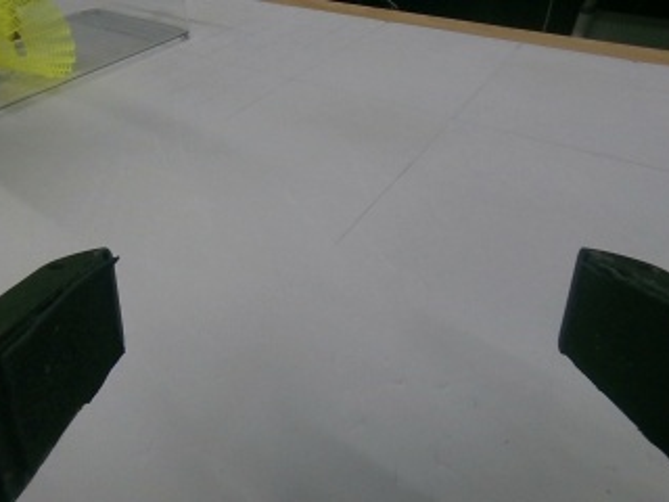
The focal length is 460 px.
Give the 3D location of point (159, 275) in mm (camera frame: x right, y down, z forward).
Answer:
(-72, 10, 182)

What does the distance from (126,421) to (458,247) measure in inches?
5.60

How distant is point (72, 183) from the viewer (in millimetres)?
228

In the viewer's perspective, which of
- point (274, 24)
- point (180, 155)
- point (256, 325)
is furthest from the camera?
point (274, 24)

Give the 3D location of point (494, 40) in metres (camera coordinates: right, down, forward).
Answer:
(0.130, -0.171, 0.378)

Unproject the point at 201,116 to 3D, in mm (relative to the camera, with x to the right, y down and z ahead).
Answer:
(-84, -85, 282)

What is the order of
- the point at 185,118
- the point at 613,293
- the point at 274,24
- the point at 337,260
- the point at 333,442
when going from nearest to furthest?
the point at 613,293 < the point at 333,442 < the point at 337,260 < the point at 185,118 < the point at 274,24

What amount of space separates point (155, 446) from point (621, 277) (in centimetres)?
12.5

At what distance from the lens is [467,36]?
0.39 m

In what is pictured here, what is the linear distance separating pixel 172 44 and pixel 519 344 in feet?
1.18

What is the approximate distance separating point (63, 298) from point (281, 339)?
98 mm

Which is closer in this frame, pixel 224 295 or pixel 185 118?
pixel 224 295

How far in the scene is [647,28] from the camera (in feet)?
4.06

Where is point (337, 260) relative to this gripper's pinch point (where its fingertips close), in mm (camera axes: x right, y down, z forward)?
(0, -3, 77)

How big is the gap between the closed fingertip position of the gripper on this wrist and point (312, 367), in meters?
0.05

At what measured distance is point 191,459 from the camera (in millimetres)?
129

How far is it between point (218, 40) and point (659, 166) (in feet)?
1.08

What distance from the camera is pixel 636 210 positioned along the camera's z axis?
21.8 centimetres

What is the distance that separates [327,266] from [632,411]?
0.12m

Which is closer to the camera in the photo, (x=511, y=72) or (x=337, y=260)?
(x=337, y=260)

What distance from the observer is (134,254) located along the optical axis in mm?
190

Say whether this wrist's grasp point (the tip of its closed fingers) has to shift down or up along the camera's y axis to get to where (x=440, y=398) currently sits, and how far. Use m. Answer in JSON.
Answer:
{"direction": "down", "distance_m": 0.040}

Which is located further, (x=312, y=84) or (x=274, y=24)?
(x=274, y=24)

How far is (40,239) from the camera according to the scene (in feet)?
0.65

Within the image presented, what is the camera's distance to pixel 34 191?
0.731 ft

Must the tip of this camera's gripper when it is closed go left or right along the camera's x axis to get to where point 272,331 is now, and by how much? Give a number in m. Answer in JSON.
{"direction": "left", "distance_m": 0.023}

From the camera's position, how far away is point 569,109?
0.953 ft
